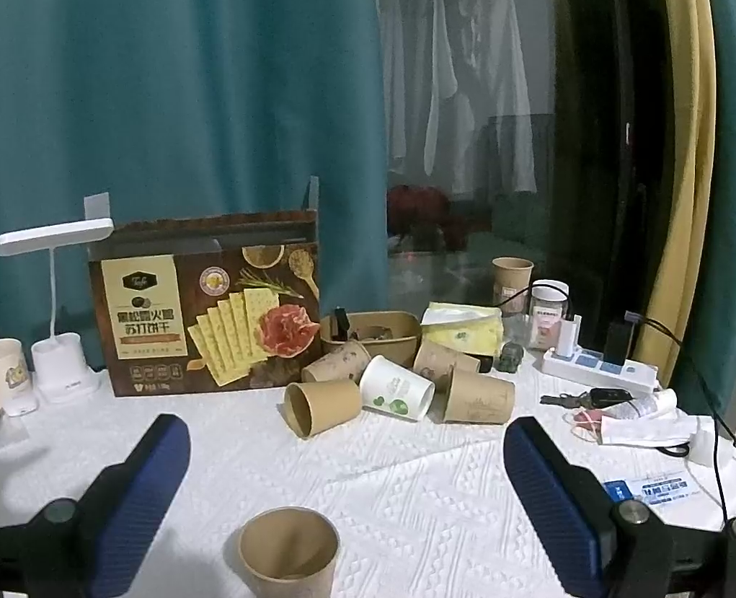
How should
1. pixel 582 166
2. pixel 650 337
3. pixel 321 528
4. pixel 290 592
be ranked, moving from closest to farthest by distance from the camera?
pixel 290 592 < pixel 321 528 < pixel 650 337 < pixel 582 166

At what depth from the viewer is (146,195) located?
2.045ft

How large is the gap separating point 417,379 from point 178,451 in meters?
0.474

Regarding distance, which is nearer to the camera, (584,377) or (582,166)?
(584,377)

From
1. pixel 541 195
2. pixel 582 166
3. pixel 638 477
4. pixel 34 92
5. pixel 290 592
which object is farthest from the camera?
pixel 541 195

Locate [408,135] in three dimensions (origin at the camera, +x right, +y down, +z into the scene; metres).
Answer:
(0.116, -0.453, 1.175)

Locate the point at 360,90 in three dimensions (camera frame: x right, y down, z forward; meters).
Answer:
(-0.009, -0.303, 0.596)

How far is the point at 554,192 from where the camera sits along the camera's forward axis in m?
1.288

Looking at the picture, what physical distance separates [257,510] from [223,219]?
1.197 ft

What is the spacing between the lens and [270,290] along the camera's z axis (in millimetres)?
604

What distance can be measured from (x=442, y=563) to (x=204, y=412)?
0.383 m

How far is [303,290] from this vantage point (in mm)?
617

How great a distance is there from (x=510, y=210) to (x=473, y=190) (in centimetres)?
18.1

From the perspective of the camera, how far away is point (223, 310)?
594mm

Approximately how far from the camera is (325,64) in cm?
58.6

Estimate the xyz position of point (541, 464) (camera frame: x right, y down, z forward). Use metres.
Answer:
(0.039, 0.037, 0.090)

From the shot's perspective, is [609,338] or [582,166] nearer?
[609,338]

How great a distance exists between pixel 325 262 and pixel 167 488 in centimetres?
64.5

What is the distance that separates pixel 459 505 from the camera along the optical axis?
0.417m

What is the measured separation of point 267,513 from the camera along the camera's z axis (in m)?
0.304

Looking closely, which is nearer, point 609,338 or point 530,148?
point 609,338

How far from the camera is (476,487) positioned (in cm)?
44.1

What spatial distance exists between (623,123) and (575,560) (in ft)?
4.052
